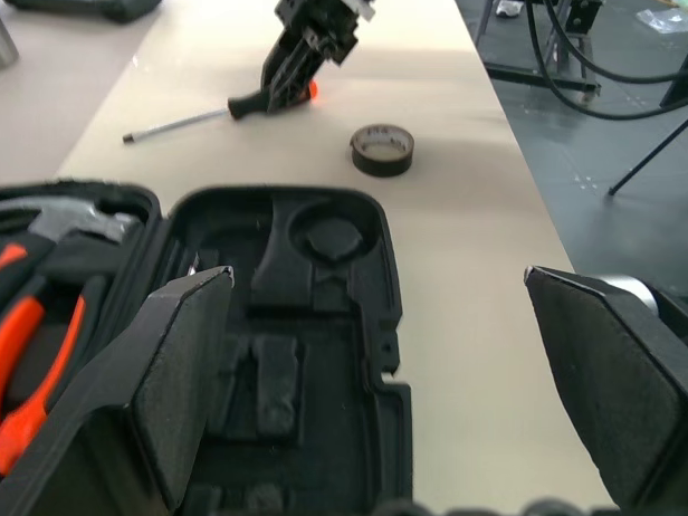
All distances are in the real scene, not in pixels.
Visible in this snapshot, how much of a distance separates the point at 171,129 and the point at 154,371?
379mm

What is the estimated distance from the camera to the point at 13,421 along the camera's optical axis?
19.3 centimetres

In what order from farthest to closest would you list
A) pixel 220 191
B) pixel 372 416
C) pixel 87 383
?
pixel 220 191
pixel 372 416
pixel 87 383

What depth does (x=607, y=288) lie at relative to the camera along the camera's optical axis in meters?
0.079

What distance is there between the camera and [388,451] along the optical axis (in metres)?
0.191

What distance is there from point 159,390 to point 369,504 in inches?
5.92

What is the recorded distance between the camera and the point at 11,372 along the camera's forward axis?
0.711 ft

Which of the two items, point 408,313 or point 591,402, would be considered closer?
point 591,402

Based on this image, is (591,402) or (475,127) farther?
(475,127)

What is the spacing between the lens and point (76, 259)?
26.1 cm

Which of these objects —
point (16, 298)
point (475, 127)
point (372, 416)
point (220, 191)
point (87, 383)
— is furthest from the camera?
point (475, 127)

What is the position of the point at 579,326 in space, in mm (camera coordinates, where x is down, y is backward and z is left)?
(13, -81, -44)

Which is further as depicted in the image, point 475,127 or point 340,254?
point 475,127

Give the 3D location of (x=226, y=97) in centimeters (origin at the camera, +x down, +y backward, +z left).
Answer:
(-15.6, -42.9, 11.5)

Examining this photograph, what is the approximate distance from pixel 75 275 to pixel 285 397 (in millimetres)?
148

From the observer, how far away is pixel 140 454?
0.203ft

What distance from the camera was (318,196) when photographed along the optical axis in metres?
0.298

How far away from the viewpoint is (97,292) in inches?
9.50

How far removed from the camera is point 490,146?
1.238ft

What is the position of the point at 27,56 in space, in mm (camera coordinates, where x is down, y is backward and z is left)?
(-229, -494, 358)

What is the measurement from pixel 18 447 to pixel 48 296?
9.1 cm

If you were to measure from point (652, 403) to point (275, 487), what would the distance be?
0.161m

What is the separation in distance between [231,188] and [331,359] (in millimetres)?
141
